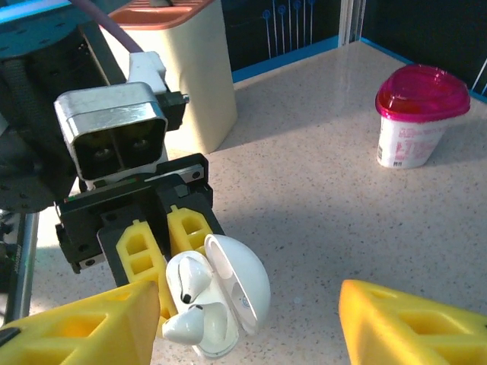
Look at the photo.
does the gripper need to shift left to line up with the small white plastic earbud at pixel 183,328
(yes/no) Yes.
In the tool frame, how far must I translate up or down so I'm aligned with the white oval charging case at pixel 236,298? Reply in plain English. For the arm to point straight at the white oval charging case at pixel 236,298, its up/down shift in the gripper's own frame is 3.0 cm down.
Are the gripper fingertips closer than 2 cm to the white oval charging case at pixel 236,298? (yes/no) No.
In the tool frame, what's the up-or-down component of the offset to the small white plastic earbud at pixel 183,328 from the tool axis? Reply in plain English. To line the gripper up with the small white plastic earbud at pixel 183,328 in its own frame, it must move 2.8 cm down.
